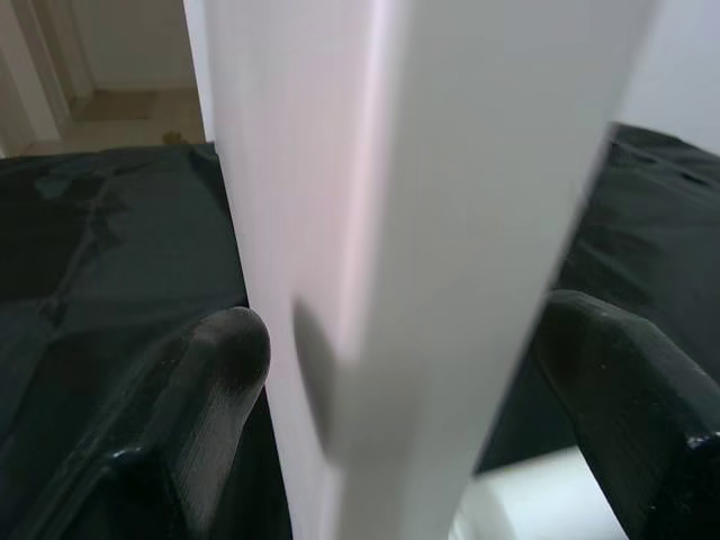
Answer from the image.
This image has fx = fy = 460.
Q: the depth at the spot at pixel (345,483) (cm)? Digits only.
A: 9.5
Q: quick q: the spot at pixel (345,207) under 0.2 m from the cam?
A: Yep.
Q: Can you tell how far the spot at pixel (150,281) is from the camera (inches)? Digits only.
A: 11.9
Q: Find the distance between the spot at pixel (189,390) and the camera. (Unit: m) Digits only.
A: 0.066
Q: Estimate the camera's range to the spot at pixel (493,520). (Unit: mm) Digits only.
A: 162
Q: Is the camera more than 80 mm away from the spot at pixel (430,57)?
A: Nope.
